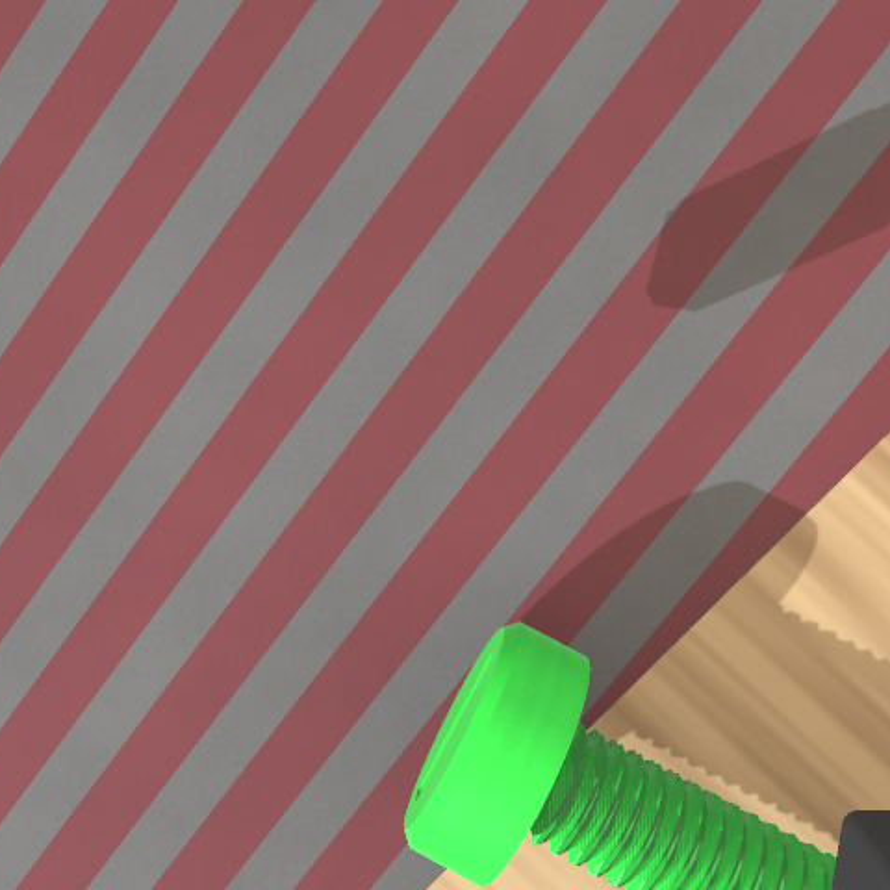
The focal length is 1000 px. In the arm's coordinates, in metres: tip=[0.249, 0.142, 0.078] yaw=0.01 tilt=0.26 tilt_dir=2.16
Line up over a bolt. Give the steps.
Bolt: at (588, 794)
Going straight down, the gripper lands at: (415, 658)
Error right in the image ≈ 0.028 m
Error up in the image ≈ -0.011 m
Image right, in the arm's axes = (cos(yaw), sin(yaw)) = (cos(0.01), sin(0.01)) = (1.000, 0.010)
Image up, in the arm's axes = (-sin(yaw), cos(yaw)) = (-0.010, 1.000)
Move = error right * image right + error up * image up = 0.028 * (1.000, 0.010) + (-0.011) * (-0.010, 1.000) = (0.028, -0.011) m
Goal = tip + move = (0.249, 0.142) + (0.028, -0.011) = (0.277, 0.131) m
Length of the move = sqrt(0.028^2 + (-0.011)^2) = 0.030 m
Lined up already (within 0.02 m)? 0.030 >= 0.02, so no
